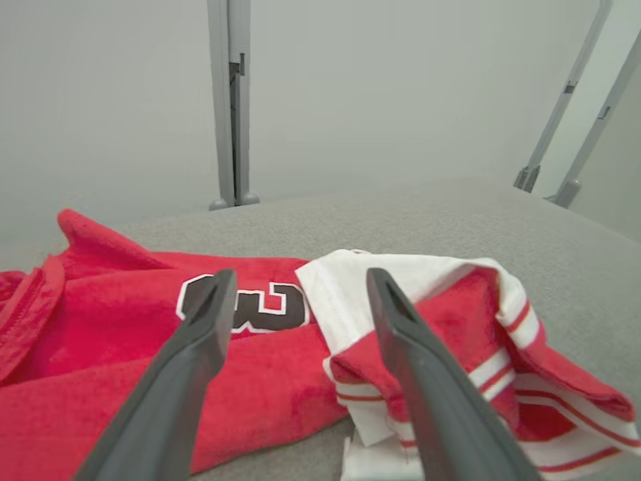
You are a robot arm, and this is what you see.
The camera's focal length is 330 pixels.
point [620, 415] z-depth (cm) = 13.3
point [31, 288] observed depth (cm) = 18.2
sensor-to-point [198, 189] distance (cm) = 61.0
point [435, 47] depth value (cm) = 68.0
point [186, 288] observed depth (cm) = 20.5
